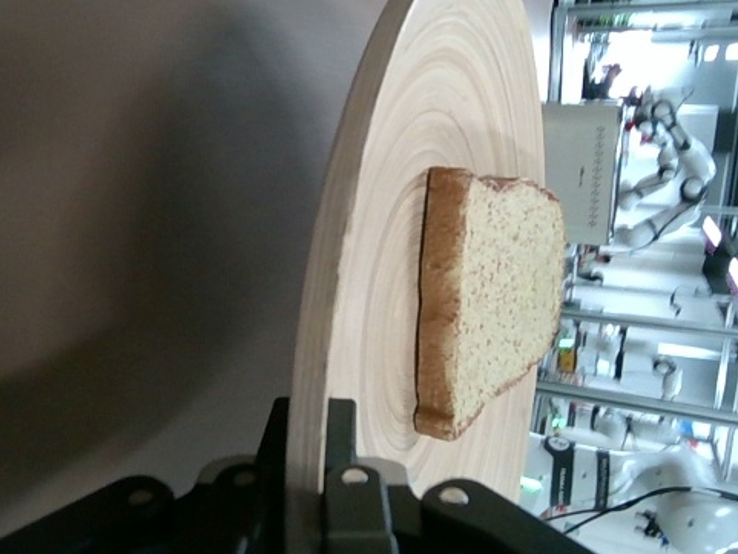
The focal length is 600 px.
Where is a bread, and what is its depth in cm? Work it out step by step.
Location: (493, 246)
Opposite edges: (481, 410), (498, 179)
Size in pixels = √((498 − 481)² + (410 − 179)²) = 232 px
Actual size ≈ 10.3 cm
Distance from the camera = focal length × actual size / size in pixels = 600 × 10.3 / 232 = 26.6 cm
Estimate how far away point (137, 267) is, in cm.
19.3
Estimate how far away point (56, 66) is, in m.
0.159
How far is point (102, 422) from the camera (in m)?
0.183
